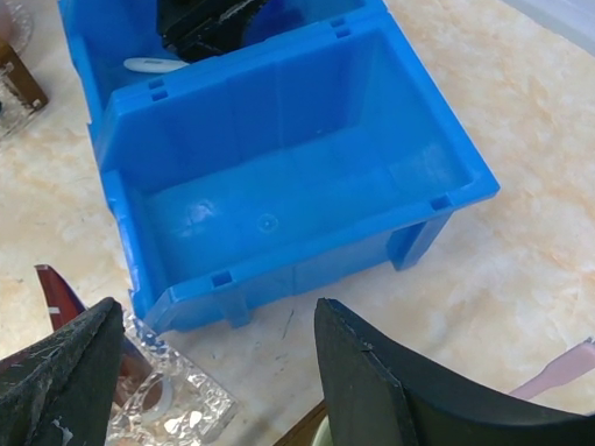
how far away is the spot at [229, 110] from the camera in this shot
(in cm)
About 37.5 cm from the camera.

How far away does the spot at [553, 346] sit from the point where this was shot? (in cm)
Maybe 38.4 cm.

Going by depth from the camera, is the spot at [154, 358] the nearer one relative to the spot at [268, 366]? Reply YES or NO.
YES.

please estimate depth for the spot at [307, 134]
(in cm)
44.4 cm from the camera.

Do you think the spot at [206, 193] or the spot at [156, 295] is closer to the camera?
The spot at [156, 295], by the look of it.

